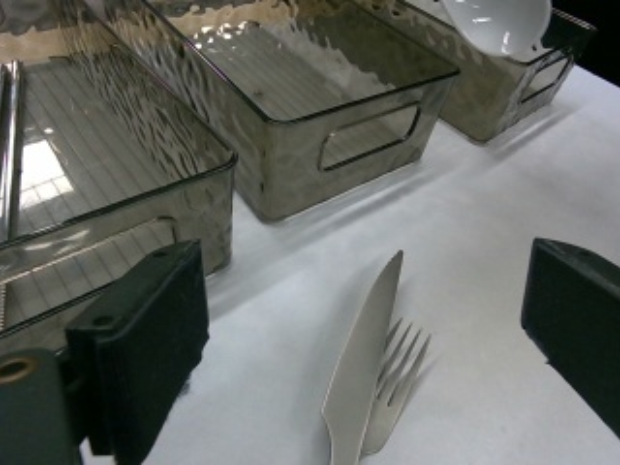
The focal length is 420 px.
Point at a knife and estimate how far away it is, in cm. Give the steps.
Location: (365, 353)
Opposite edges: (344, 352), (380, 360)
Size in the image = sqrt((380 - 344)^2 + (360 - 352)^2) = 37 px
Real size: about 1.8 cm
Depth = focal length * real size / size in the image = 420 * 1.8 / 37 = 20.4 cm
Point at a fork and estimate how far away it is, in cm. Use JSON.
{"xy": [398, 374], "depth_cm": 21.3}
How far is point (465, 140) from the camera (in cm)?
36.9
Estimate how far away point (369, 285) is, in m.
0.247
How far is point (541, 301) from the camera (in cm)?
8.9
